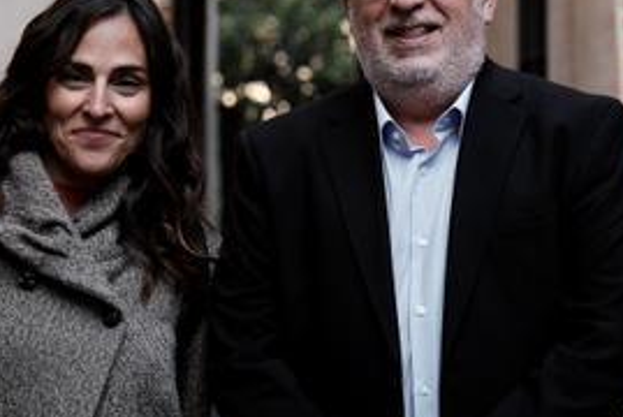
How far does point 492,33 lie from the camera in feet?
43.5

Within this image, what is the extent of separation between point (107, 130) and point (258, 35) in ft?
73.2

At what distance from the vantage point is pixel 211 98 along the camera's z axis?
2221 cm

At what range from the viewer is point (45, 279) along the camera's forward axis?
11.1 feet

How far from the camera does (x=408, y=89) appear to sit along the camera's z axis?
11.1 feet

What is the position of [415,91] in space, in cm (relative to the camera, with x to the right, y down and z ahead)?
(17, -19, 337)

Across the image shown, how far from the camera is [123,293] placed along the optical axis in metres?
3.42

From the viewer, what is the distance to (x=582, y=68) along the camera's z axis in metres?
9.83

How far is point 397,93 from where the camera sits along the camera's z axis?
3.39m

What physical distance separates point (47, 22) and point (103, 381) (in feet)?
1.97

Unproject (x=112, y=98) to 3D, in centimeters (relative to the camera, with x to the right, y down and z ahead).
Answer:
(-33, -18, 346)

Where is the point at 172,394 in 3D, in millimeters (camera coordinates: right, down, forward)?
(-222, 298, 3405)

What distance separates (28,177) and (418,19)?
68 cm

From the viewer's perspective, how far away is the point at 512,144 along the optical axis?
3.35m

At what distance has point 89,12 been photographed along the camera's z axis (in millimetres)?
3464

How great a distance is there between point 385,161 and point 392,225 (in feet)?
0.39

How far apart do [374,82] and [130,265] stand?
1.65 ft

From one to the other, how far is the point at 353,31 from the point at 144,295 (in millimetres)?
546
